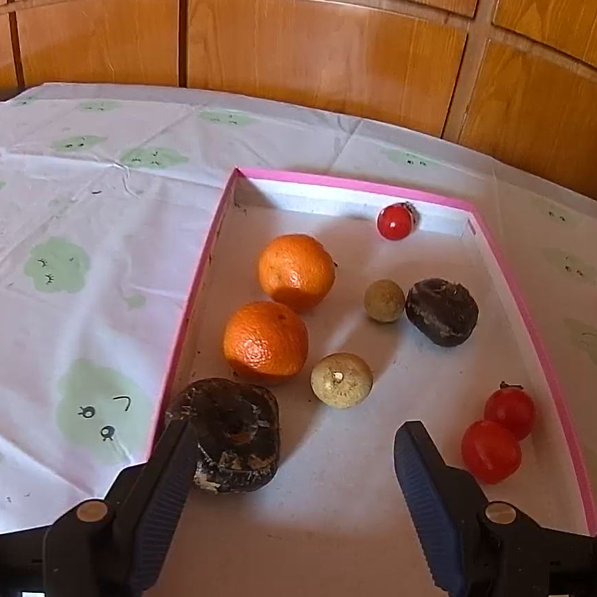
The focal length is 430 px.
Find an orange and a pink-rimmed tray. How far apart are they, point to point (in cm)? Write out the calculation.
Orange: pixel (295, 265), depth ≈ 21.4 cm
Pink-rimmed tray: pixel (299, 584), depth ≈ 14.1 cm
Difference across the image ≈ 12.9 cm
Depth difference = 21.4 − 14.1 = 7.3 cm
Straight-line distance = √(difference across the image² + depth difference²) = √(12.9² + 7.3²) = 14.8 cm
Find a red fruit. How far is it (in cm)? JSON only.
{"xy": [491, 449], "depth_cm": 16.7}
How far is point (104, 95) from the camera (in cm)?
49.0
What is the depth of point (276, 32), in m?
0.454
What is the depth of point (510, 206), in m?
0.377
